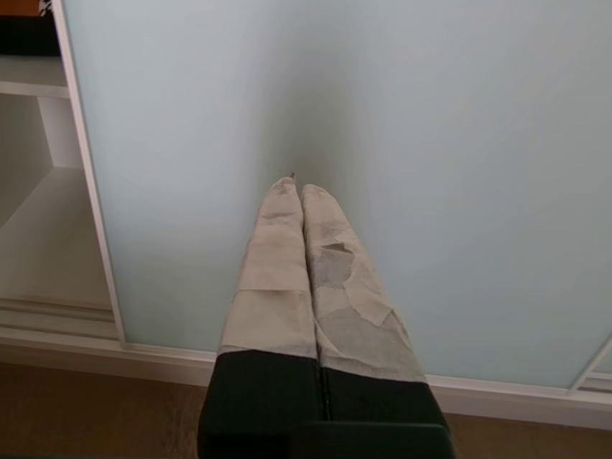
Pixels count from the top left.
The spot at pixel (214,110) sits 552 millimeters from the camera.
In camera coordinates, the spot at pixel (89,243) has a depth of 1032 millimeters.
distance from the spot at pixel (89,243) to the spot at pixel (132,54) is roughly 651 millimeters
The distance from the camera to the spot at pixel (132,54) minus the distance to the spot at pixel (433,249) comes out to -181 millimeters.
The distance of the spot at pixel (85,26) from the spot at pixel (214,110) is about 171 millimeters.
